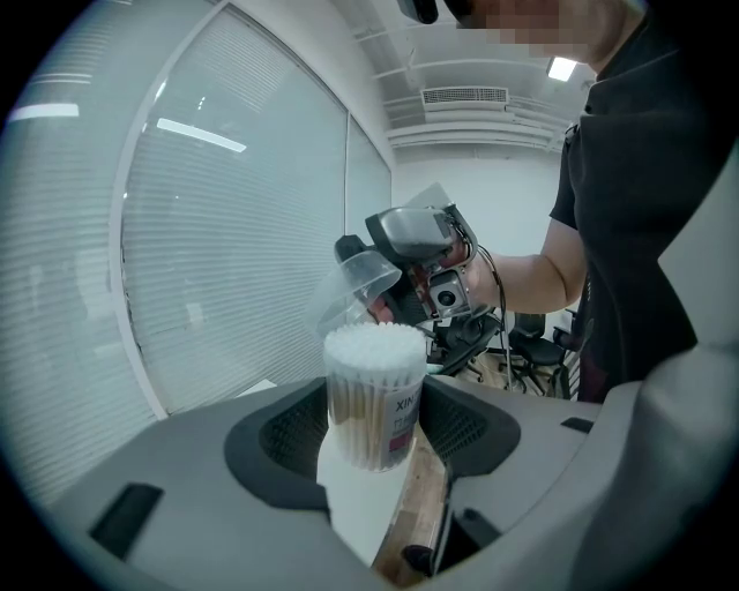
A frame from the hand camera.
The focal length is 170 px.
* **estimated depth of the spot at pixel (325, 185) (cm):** 84.5
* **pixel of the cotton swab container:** (373, 393)
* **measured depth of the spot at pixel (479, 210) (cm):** 171.5
